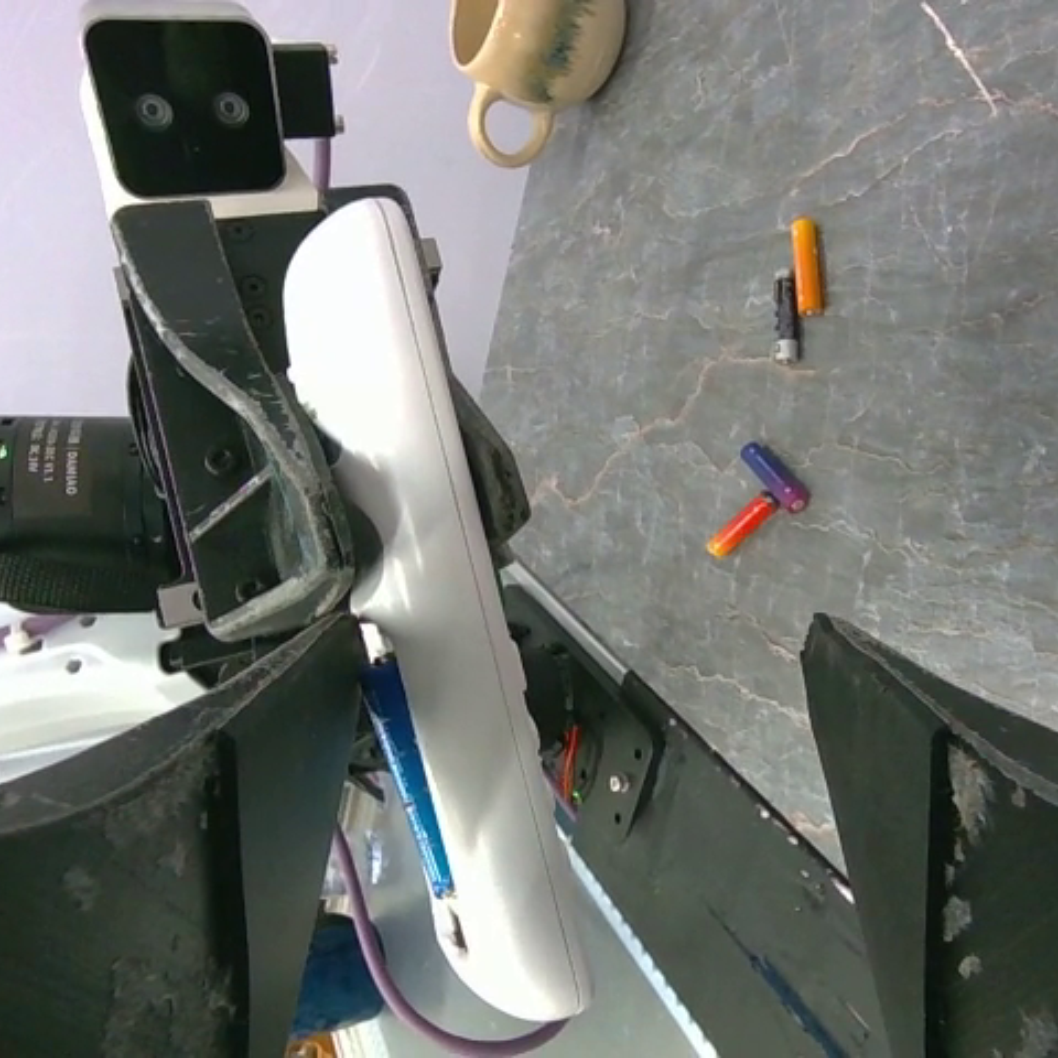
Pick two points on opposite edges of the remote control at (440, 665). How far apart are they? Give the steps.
True size ≈ 13.6 cm
Edges: (332, 216), (526, 1019)
Apparent size = √((526 − 332)² + (1019 − 216)²) = 826 px
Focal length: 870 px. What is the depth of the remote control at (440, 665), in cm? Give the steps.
Distance = focal length × true size / apparent size = 870 × 13.6 / 826 = 14.3 cm
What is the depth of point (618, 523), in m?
0.501
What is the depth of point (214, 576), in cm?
18.7
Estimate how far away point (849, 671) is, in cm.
12.5
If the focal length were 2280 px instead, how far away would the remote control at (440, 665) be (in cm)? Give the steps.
Distance = focal length × true size / apparent size = 2280 × 13.6 / 826 = 37.5 cm
